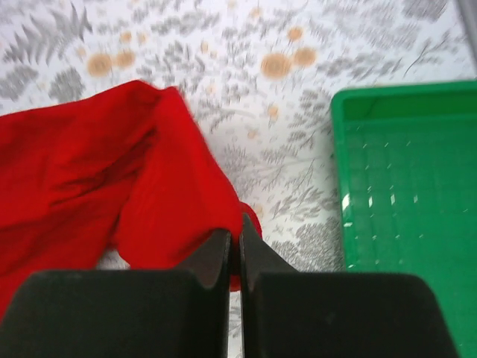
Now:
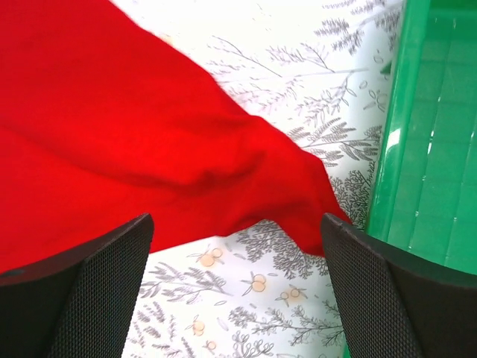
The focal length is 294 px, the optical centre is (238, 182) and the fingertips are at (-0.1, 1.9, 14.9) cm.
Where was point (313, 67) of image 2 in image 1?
[290, 160]
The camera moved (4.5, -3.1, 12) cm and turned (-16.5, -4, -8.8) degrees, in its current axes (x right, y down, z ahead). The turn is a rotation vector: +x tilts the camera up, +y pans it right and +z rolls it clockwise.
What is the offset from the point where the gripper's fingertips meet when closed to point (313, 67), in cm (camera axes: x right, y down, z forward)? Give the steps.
Same point in image 1: (290, 160)
Lens distortion: small
With the camera's turn undone = (290, 160) rotated by (16.5, 4, 8.8) degrees = (325, 81)
Parallax in y = 81 − 67 = 14 px
Pixels from centre = 81 − 182 = -101 px
Depth = (focal length × move down − pixels from centre × move ahead) / parallax = (294 × (-3.1) − (-101) × 12) / 14 = (-911.4 − (-1212)) / 14 = 300.6 / 14 = 21.5 cm
Right of the camera = (x − centre x) × depth / focal length = (313 − 238) × 21.5 / 294 = 5.5 cm
Down from the camera = (y − centre y) × depth / focal length = (67 − 182) × 21.5 / 294 = -8.4 cm
Offset = (right, down, depth) − fingertips = (5.5, -8.4, 21.5) − (-0.1, 1.9, 14.9) = (5.6, -10.3, 6.6) cm
Would closing now pinch that exact spot? no
